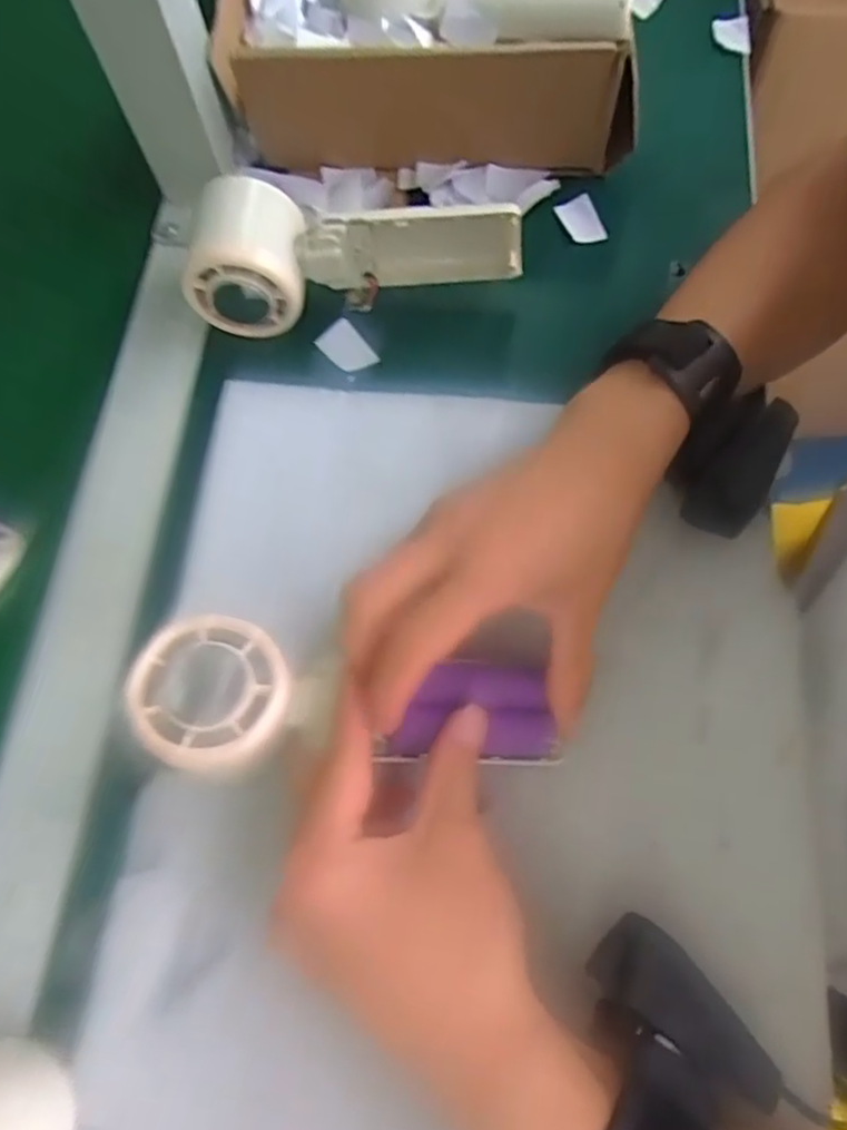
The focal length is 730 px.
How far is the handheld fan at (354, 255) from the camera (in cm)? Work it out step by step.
Opposite edges: (190, 239), (517, 278)
True size ≈ 16.7 cm
Size in the image = √((517 - 190)² + (278 - 239)²) = 329 px
Depth = focal length × true size / size in the image = 730 × 16.7 / 329 = 37.1 cm
